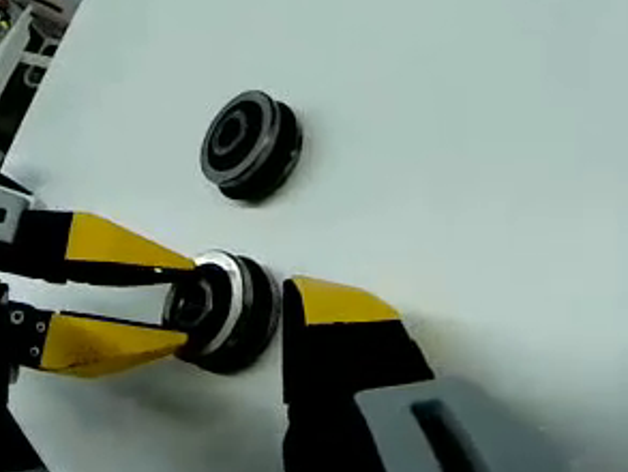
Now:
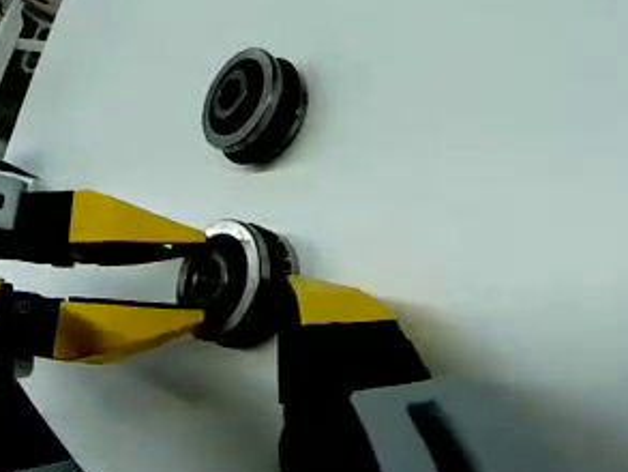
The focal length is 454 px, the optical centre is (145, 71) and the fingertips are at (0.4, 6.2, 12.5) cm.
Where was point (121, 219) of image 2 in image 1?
[115, 242]
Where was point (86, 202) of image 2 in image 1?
[84, 224]
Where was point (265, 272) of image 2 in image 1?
[249, 300]
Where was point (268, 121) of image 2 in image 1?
[264, 160]
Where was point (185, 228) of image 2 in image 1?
[176, 255]
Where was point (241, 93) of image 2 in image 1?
[239, 132]
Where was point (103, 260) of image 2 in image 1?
[95, 279]
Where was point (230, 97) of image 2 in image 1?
[229, 136]
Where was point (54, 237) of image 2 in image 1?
[51, 253]
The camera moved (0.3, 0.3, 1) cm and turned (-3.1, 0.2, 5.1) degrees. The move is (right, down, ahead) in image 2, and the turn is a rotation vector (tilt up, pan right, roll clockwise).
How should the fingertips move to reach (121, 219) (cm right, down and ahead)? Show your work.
Same point in image 1: (115, 242)
Lens distortion: small
Without the rotation = (115, 242) rotated by (3.1, -0.2, -5.1) degrees = (128, 217)
Parallax in x = 128 - 121 = 7 px, too small to triangulate
Estimated depth ≈ 14.7 cm
Right of the camera ≈ -0.8 cm
Down from the camera ≈ 5.0 cm
From the fingertips = (right, down, depth) - fingertips = (-0.8, 5.0, 14.7) - (0.4, 6.2, 12.5) = (-1.2, -1.2, 2.2) cm
Between the fingers? no
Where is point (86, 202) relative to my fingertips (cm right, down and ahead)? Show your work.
Same point in image 1: (84, 224)
Lens distortion: too large to triangulate
Estimated depth ≈ 15.3 cm
Right of the camera ≈ -2.1 cm
Down from the camera ≈ 4.6 cm
From the fingertips = (right, down, depth) - fingertips = (-2.1, 4.6, 15.3) - (0.4, 6.2, 12.5) = (-2.5, -1.6, 2.8) cm
Between the fingers? no
